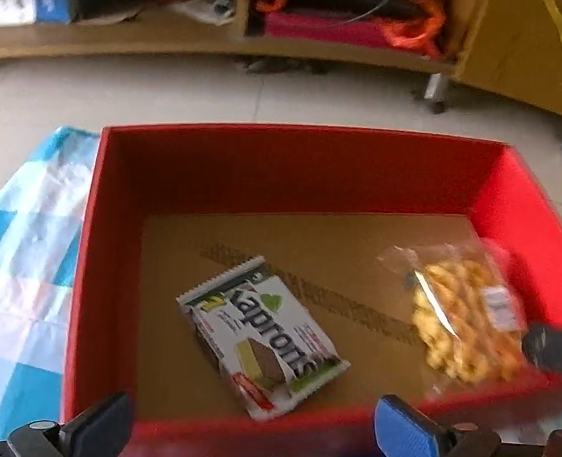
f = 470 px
The spot at pixel (x=469, y=95) has a depth from the camera of 101.2 centimeters.
The spot at pixel (x=281, y=209) has a depth from the camera of 32.0 centimeters.
The spot at pixel (x=53, y=190) has a depth from the camera of 31.4 centimeters.
The spot at pixel (x=456, y=368) has a depth from the camera of 23.8 centimeters.
